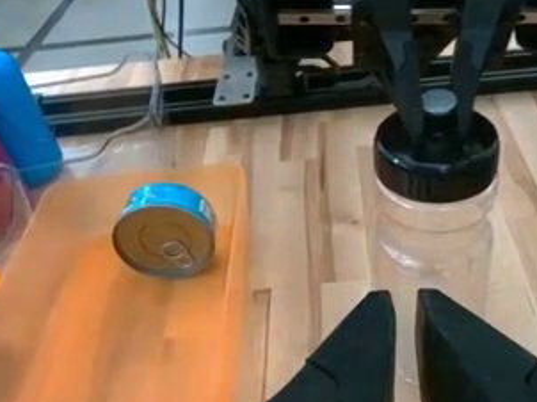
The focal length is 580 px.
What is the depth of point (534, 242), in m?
0.52
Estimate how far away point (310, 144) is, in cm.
66.3
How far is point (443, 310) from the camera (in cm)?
9.6
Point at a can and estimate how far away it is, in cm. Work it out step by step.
Location: (164, 228)
Endpoints: (115, 226), (214, 233)
Size in pixels = √((214 - 115)² + (233 - 226)²) = 99 px
Actual size ≈ 8.1 cm
Distance = focal length × actual size / size in pixels = 580 × 8.1 / 99 = 47.5 cm
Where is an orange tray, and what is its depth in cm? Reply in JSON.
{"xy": [82, 356], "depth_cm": 46.5}
